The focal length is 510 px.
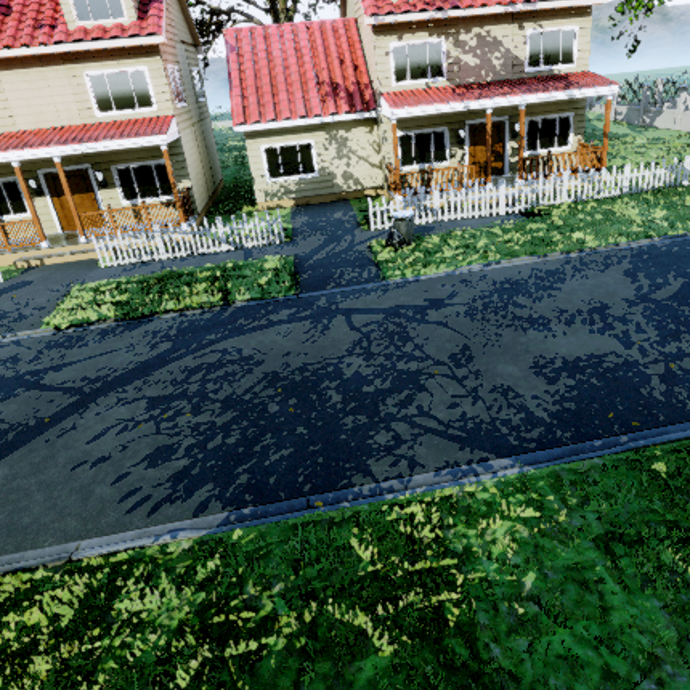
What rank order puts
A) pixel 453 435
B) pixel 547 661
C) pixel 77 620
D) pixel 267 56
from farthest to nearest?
pixel 267 56
pixel 453 435
pixel 77 620
pixel 547 661

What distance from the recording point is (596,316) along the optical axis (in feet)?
32.5

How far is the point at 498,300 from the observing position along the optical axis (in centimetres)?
1108

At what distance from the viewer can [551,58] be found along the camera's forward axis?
17.4 m

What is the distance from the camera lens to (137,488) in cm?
747

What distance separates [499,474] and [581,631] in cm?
214

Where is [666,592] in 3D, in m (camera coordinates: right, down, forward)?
(3.10, 2.34, 5.00)

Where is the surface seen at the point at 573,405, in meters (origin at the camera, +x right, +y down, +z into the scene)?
(3.49, 0.88, 7.70)

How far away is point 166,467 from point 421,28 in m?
16.3

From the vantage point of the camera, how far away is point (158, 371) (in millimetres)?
10231

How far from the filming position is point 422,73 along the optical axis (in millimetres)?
17261

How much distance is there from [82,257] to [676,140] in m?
27.2

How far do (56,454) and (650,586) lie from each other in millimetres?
8066

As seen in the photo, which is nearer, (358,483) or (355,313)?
(358,483)

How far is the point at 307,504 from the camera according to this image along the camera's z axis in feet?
22.3

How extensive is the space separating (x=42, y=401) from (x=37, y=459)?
70.7 inches

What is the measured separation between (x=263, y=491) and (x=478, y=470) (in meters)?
2.84

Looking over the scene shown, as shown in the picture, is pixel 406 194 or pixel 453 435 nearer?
pixel 453 435

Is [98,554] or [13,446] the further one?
[13,446]

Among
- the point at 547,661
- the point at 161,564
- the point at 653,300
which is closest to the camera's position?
the point at 547,661

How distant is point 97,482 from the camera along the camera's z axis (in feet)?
25.2

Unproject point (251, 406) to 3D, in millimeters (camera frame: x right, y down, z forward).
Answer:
(-1516, 964, 8794)

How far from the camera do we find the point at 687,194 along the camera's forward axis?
52.1ft
